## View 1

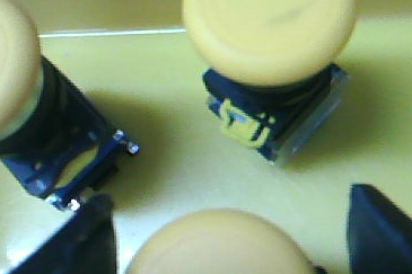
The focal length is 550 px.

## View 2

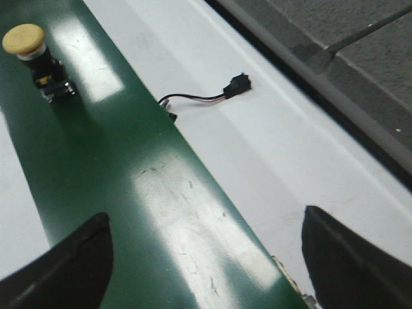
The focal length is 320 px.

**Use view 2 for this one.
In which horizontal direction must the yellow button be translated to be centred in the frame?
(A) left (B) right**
B

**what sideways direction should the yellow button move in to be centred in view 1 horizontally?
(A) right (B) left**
B

